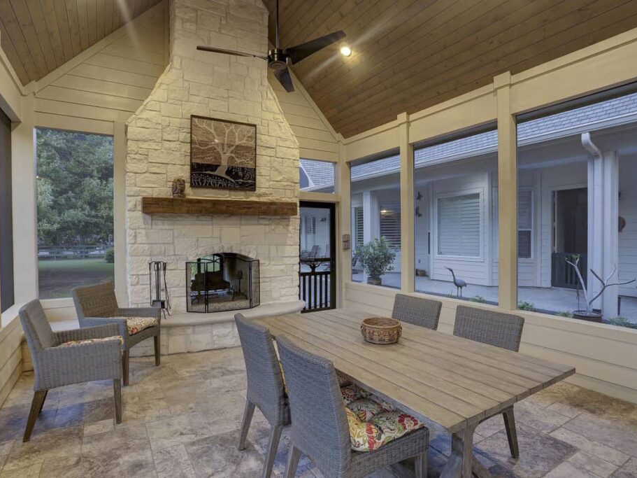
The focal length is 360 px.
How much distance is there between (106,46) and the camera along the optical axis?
441 centimetres

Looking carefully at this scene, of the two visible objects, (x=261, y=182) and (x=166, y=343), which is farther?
(x=261, y=182)

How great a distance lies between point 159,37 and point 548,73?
466 cm

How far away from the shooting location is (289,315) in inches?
121

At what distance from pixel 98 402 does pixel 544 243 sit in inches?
195

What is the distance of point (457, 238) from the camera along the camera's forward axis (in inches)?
205

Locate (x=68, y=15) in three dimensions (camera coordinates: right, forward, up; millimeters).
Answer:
(-2473, 3488, 2209)

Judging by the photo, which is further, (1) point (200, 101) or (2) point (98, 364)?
(1) point (200, 101)

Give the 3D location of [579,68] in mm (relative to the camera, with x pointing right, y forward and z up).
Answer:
(2395, 3394, 1569)

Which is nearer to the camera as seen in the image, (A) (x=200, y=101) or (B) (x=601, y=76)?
(B) (x=601, y=76)

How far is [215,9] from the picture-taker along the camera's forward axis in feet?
15.4

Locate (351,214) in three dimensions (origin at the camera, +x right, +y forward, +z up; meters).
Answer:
(0.57, 6.36, 0.43)

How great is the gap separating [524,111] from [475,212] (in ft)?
4.91

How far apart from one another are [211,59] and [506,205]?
404 cm

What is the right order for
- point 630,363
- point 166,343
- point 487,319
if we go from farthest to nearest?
1. point 166,343
2. point 630,363
3. point 487,319

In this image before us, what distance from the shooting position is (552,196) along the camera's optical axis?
4341mm

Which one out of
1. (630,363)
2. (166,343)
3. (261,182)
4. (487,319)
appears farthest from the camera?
(261,182)

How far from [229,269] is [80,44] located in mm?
3267

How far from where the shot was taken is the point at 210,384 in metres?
3.44

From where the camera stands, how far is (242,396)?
319 cm

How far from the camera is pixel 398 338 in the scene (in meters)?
2.33

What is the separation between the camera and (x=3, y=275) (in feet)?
11.9

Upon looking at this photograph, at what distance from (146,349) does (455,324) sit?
11.3ft
